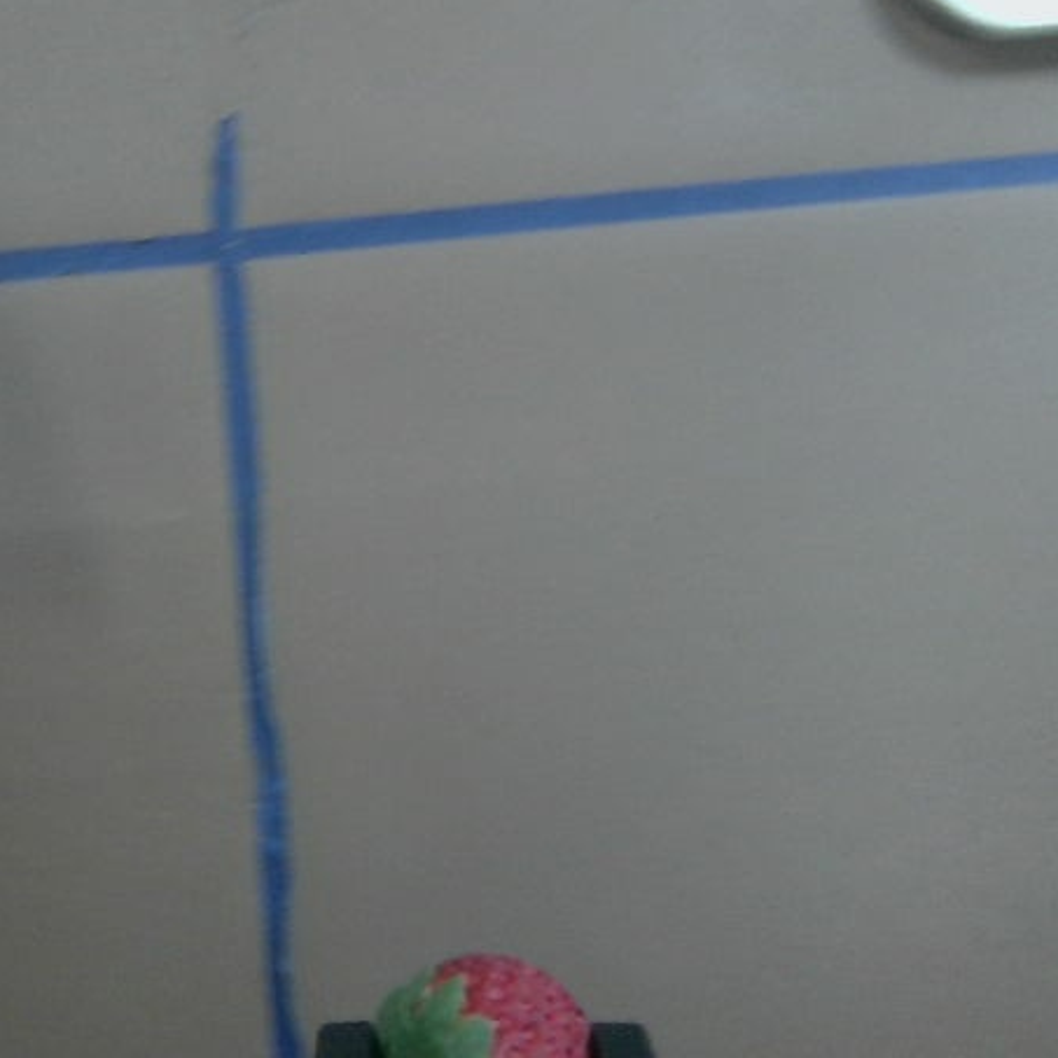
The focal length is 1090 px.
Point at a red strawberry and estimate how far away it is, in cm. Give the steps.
Location: (482, 1005)
Endpoints: (381, 1006), (578, 1006)
Apparent span = 578 - 381 = 197 px
Actual span ≈ 2.7 cm
Depth = focal length × actual span / apparent span = 1090 × 2.7 / 197 = 14.9 cm
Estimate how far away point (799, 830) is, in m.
0.329
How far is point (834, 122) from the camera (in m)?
0.340
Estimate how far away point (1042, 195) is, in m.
0.340
